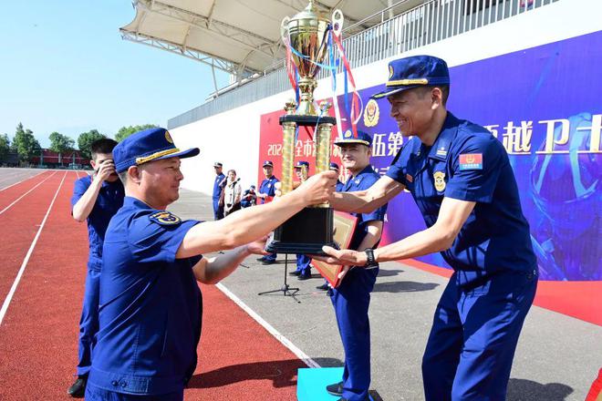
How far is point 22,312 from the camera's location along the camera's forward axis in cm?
522

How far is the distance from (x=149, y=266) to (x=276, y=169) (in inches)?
485

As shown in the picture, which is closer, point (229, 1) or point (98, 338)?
point (98, 338)

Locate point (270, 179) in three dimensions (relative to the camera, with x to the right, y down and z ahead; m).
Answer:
(-0.72, -0.48, 9.28)

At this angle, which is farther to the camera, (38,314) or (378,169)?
(378,169)

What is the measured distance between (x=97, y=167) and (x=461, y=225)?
2.88m

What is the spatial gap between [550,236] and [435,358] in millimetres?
4331

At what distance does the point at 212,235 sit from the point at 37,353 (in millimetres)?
3768

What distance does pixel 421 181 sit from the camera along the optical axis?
2.20 metres

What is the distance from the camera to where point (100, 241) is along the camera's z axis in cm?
326

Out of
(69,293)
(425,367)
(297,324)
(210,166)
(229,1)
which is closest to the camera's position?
(425,367)

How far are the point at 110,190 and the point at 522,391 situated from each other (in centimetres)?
390

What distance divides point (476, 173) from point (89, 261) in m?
2.95

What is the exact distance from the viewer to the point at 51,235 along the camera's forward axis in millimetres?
11156

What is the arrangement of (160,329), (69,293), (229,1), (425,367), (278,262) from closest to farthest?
(160,329)
(425,367)
(69,293)
(278,262)
(229,1)

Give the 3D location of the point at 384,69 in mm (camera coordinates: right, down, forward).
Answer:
(1904, -2986, 9031)

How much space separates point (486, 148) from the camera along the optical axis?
6.11 feet

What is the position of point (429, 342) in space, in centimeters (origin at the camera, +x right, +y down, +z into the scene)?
(73, 81, 226)

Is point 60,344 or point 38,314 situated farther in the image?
point 38,314

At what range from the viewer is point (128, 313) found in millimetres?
1646

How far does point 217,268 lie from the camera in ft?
6.91

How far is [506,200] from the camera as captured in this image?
1.95 metres

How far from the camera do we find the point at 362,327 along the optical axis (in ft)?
9.48
